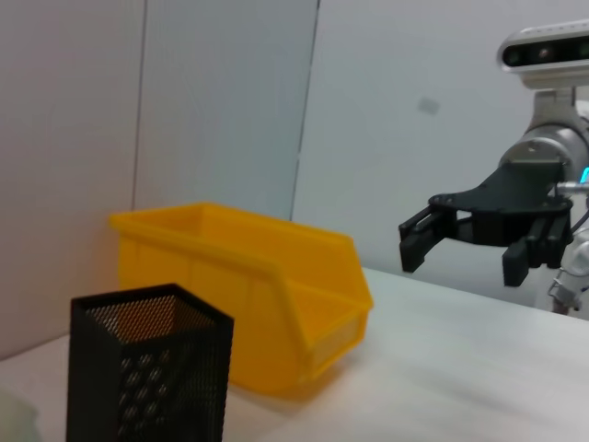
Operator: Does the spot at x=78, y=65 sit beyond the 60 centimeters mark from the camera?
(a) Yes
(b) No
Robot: b
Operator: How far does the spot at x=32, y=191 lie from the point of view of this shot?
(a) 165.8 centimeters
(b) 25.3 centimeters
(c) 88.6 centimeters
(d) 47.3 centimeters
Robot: d
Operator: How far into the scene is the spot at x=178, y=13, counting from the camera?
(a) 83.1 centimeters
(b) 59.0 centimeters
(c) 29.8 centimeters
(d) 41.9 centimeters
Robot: b
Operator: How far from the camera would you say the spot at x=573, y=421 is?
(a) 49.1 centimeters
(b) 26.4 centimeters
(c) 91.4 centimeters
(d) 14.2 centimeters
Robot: a
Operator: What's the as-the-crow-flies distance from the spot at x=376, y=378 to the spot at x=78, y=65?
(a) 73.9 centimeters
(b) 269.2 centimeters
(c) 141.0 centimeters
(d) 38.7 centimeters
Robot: d
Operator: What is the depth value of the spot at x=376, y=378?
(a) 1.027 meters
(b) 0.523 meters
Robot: b
